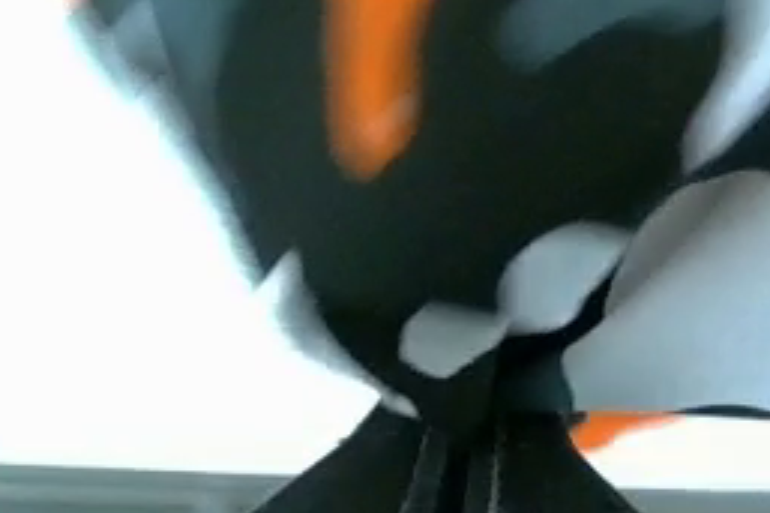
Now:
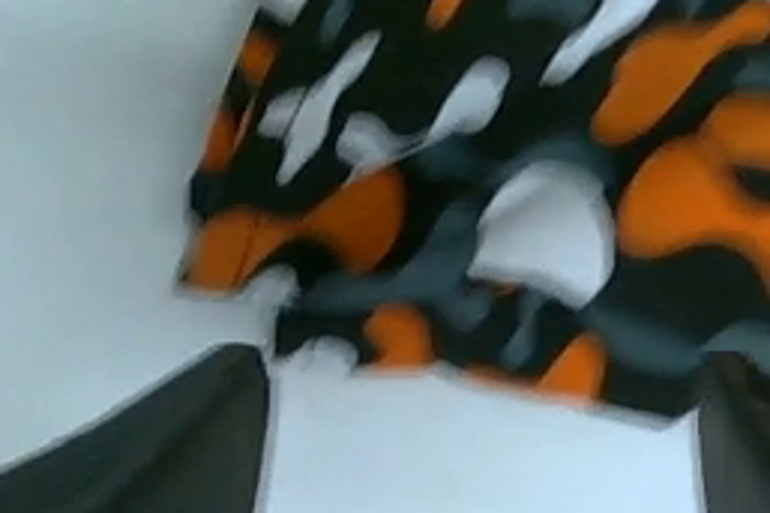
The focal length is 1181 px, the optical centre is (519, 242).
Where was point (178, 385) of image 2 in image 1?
on the gripper
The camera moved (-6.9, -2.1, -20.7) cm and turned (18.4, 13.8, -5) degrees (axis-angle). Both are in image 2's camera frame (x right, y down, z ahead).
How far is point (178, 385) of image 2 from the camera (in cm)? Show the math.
Same point in image 1: it moves with the camera, so can't triangulate
Estimated depth ≈ 12.9 cm
